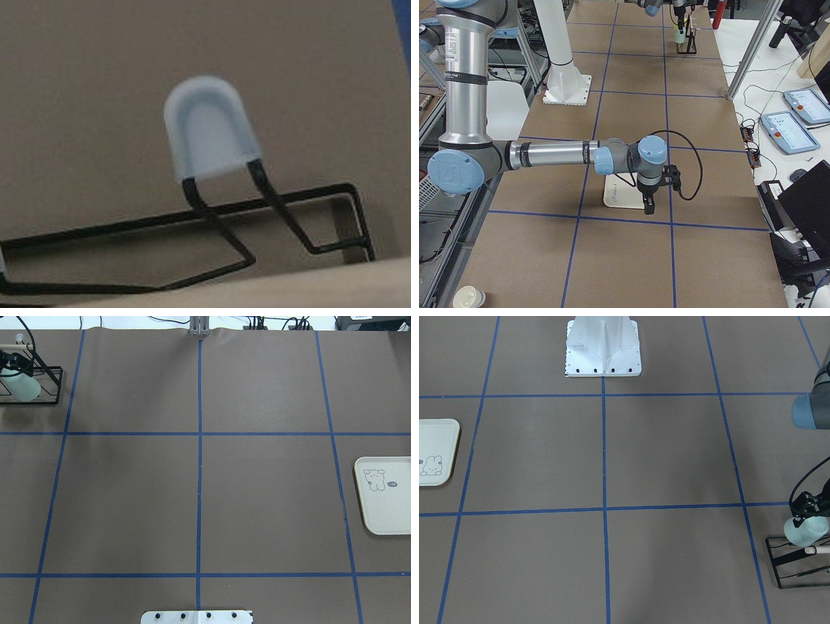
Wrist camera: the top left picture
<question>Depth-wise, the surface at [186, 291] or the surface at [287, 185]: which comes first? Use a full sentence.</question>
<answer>Checking the surface at [186, 291] against the surface at [287, 185], the one with less depth is the surface at [186, 291].</answer>
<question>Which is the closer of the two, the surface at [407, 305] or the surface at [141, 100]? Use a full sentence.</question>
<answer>Of the surface at [407, 305] and the surface at [141, 100], the camera is closer to the surface at [407, 305].</answer>
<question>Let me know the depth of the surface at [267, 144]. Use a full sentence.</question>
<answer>Relative to the camera, the surface at [267, 144] sits at a depth of 33.8 cm.</answer>
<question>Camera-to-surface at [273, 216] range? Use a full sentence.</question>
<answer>The z-distance from the camera to the surface at [273, 216] is 32.5 cm.</answer>
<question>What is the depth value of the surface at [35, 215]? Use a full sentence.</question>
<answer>The image puts the surface at [35, 215] at a depth of 34.4 cm.</answer>
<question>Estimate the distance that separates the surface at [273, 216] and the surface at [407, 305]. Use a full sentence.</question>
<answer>distance from the surface at [273, 216] to the surface at [407, 305] is roughly 19.0 cm</answer>
